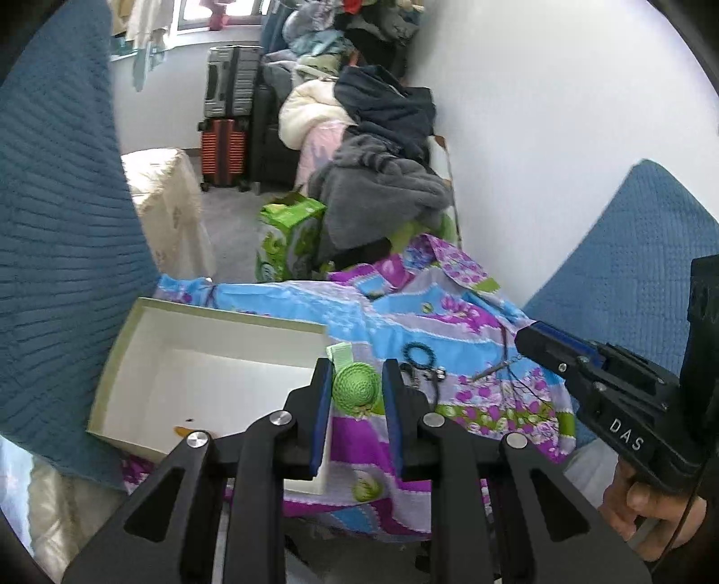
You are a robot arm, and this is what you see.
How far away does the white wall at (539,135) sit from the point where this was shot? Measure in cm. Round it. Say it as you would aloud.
Fifty centimetres.

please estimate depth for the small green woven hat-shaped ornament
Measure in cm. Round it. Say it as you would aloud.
Eleven centimetres.

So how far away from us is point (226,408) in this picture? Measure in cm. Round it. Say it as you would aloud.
Thirty-one centimetres.

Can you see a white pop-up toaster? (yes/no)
No.

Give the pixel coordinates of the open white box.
(234,318)

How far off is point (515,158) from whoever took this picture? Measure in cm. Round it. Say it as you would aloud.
Sixty-one centimetres.

